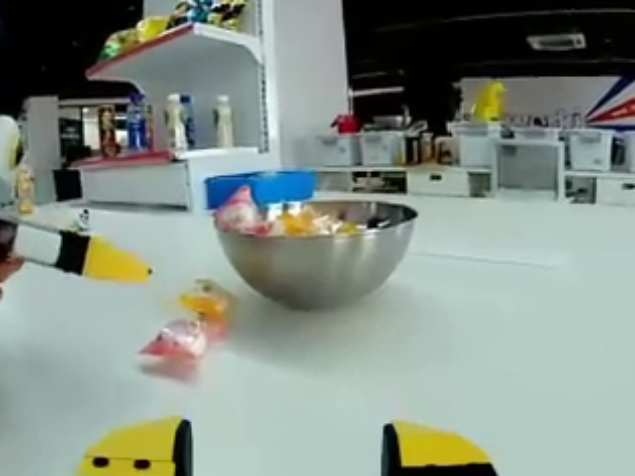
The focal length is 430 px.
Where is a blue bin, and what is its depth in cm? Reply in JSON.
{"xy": [269, 186], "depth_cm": 110.9}
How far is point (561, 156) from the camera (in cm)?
194.9
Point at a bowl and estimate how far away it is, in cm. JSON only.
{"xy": [319, 269], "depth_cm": 34.1}
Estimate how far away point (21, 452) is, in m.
0.184
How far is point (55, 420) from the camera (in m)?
0.222
